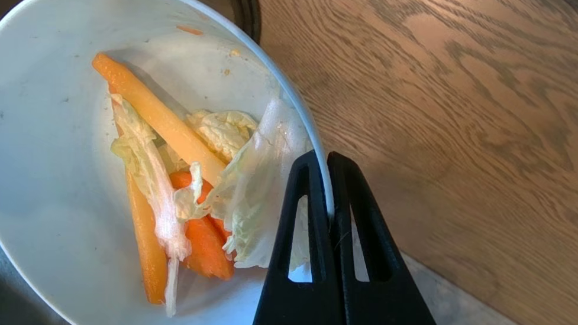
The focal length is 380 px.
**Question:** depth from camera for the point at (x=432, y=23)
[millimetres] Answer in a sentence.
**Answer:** It's 521 millimetres away.

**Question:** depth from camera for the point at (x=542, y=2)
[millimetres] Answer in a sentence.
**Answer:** It's 490 millimetres away.

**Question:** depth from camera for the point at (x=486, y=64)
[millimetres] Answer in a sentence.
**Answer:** It's 528 millimetres away.

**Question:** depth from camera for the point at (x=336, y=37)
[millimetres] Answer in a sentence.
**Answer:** It's 549 millimetres away.

